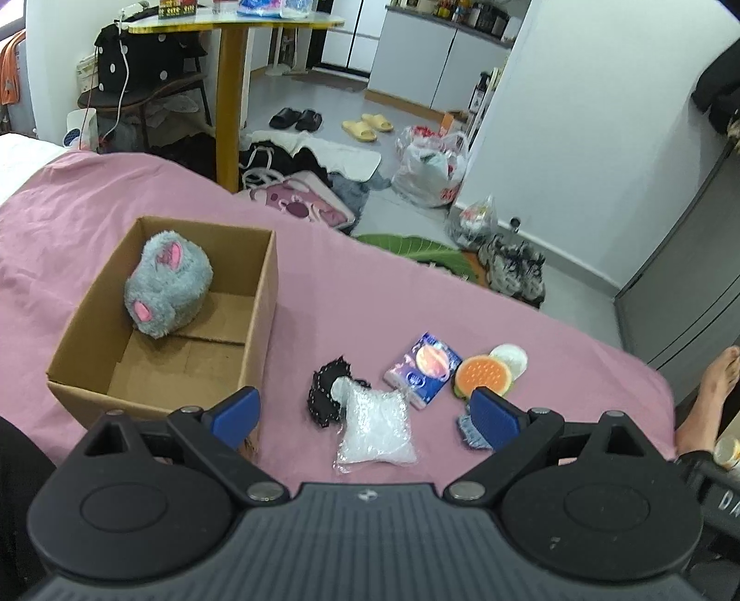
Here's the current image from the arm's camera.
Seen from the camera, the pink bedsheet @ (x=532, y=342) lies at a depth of 0.411 m.
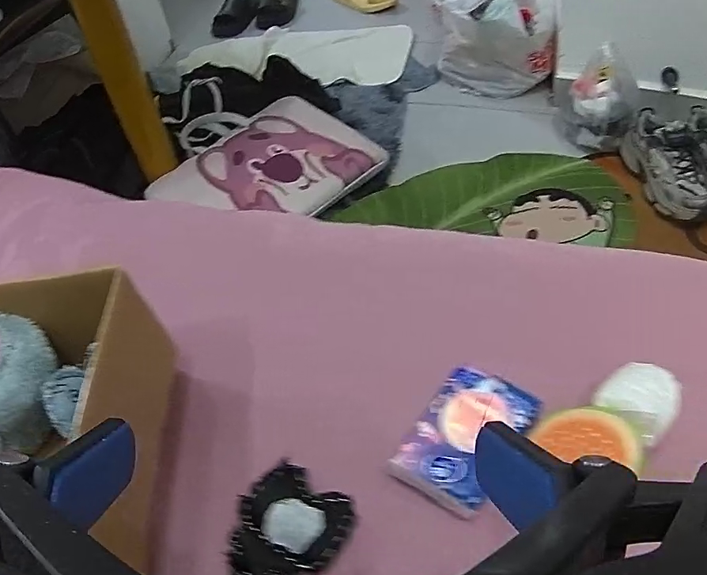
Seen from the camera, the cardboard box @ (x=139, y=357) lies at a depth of 0.298 m.
